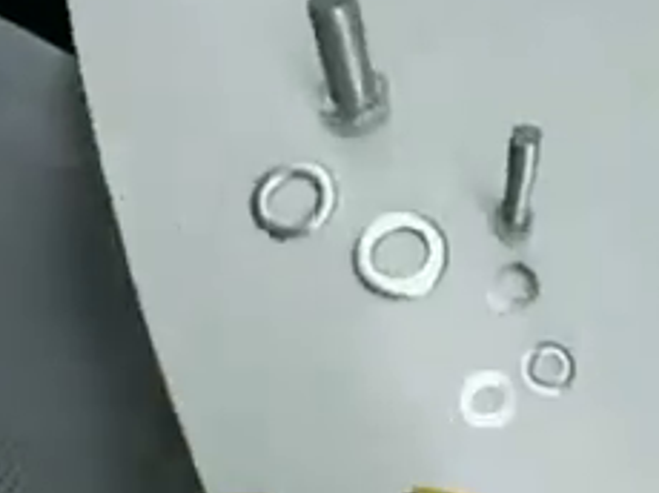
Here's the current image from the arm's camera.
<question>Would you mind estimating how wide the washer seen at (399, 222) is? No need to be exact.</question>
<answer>36 mm</answer>
